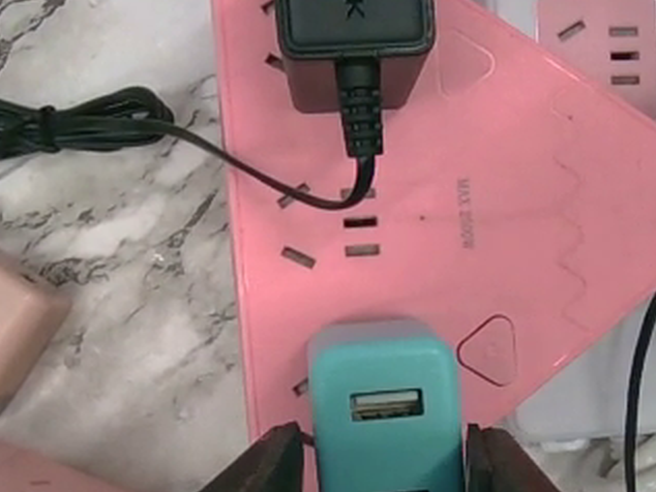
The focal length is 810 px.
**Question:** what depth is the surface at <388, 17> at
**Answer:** 13.6cm

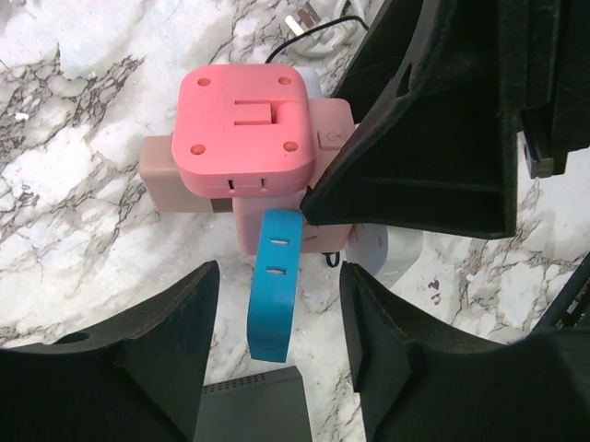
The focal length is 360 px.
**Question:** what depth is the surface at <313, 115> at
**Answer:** 17.5cm

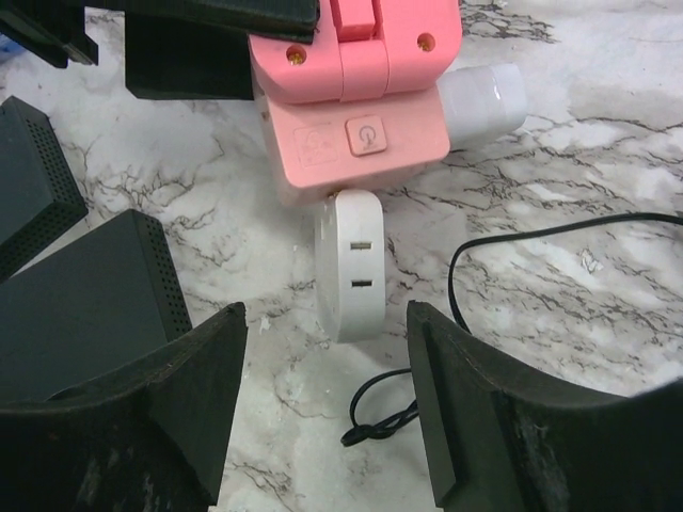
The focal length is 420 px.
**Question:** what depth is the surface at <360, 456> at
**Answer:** 19.7cm

